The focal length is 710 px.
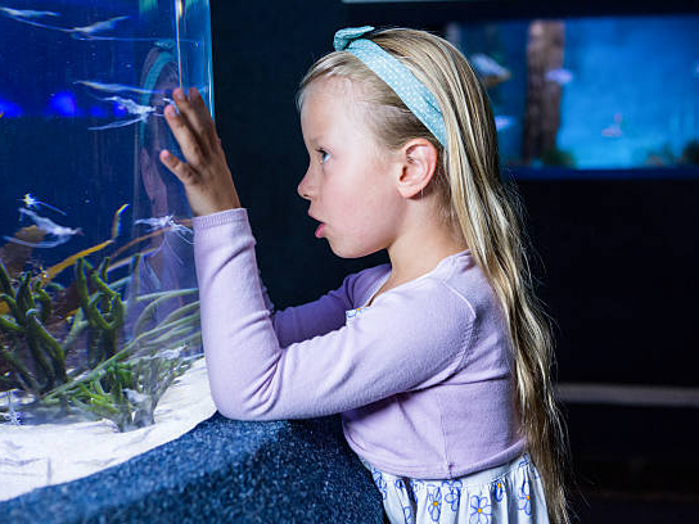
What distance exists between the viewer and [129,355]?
0.73 metres

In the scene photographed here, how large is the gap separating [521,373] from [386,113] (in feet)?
1.24

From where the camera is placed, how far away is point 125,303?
740 mm

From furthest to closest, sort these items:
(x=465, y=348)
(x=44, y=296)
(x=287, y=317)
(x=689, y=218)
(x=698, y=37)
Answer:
(x=698, y=37) > (x=689, y=218) > (x=287, y=317) > (x=465, y=348) > (x=44, y=296)

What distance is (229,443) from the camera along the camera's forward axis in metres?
0.71

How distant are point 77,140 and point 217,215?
16cm

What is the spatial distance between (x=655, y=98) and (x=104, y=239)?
5.88 m

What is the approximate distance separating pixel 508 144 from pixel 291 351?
4.73 meters

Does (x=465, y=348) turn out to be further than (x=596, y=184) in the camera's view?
No

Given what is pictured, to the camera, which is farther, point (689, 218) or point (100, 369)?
point (689, 218)

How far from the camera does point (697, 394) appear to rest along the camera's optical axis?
10.7 feet

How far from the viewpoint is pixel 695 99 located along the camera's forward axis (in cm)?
552

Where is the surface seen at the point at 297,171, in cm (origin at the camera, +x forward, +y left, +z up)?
(125, 9, 16)

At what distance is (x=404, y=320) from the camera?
809 mm

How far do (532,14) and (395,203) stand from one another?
10.2 ft

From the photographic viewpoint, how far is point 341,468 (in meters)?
0.85

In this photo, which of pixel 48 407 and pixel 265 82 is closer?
pixel 48 407

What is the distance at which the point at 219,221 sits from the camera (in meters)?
0.79

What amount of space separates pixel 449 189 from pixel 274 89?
414mm

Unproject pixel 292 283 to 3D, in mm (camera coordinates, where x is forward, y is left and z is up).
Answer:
(1281, 103, -38)

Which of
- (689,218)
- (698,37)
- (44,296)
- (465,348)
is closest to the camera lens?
(44,296)

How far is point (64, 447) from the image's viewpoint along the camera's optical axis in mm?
671

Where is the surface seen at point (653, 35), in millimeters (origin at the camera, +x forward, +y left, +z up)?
(5295, -2237, 1670)
